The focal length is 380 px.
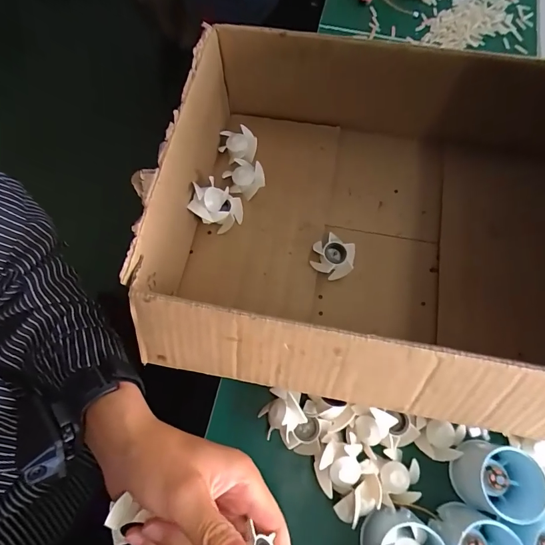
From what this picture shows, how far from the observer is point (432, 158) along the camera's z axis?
1.457ft

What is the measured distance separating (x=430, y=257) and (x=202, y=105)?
0.938 ft

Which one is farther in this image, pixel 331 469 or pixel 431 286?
pixel 431 286

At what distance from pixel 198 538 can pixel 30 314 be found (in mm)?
239

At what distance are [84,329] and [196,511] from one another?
0.185 m

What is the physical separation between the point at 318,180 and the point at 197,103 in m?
0.151

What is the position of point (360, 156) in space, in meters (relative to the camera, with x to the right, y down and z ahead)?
(0.104, -0.136, 0.445)

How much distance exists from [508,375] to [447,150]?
11.52 inches

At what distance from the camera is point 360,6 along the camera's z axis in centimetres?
56.7

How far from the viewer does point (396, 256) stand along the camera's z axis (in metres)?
0.399

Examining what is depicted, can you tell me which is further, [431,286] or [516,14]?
[516,14]

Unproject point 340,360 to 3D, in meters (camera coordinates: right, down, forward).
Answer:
(0.048, 0.062, 0.266)

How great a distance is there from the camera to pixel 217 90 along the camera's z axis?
0.416 metres

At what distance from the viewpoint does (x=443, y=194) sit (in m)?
0.428

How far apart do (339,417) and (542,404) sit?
0.146 meters

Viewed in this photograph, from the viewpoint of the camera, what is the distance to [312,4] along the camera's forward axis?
0.819 m

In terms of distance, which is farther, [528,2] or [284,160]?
[528,2]

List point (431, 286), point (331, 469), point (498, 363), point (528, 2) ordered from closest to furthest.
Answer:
1. point (498, 363)
2. point (331, 469)
3. point (431, 286)
4. point (528, 2)

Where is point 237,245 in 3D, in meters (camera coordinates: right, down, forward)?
(-0.037, -0.028, 0.397)

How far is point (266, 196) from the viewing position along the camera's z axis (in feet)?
1.377

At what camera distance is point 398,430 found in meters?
0.336

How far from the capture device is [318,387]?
29.1 centimetres

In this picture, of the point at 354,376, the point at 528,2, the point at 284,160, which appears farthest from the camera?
the point at 528,2
